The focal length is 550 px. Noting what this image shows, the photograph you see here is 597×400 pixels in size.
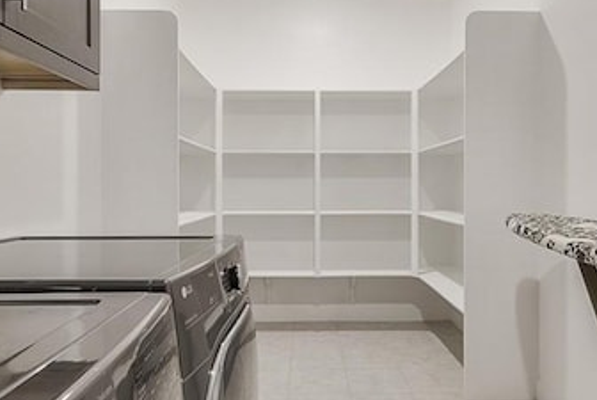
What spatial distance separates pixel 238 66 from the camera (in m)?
4.10

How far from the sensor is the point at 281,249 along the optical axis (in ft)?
13.7

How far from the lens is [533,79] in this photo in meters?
2.58

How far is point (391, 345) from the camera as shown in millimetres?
3566

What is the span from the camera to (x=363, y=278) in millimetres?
4187

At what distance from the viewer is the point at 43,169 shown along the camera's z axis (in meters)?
1.98

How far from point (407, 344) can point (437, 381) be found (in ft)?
2.27

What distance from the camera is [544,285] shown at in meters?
2.53

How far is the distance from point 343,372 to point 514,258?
113 centimetres

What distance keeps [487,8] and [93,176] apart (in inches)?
96.8

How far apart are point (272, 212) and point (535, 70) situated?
1.97 meters

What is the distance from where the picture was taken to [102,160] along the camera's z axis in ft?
8.15

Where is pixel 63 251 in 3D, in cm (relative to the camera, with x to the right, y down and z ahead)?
(-55, 12, 130)

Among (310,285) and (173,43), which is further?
(310,285)

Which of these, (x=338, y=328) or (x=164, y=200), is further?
(x=338, y=328)

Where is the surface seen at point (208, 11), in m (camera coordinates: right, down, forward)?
(-0.67, -1.41, 4.10)

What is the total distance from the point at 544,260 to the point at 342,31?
93.2 inches

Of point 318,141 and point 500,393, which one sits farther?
point 318,141

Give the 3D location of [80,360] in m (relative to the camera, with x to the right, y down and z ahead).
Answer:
(-0.19, 0.14, 0.49)

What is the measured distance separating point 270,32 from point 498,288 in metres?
2.53

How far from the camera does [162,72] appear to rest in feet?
8.17
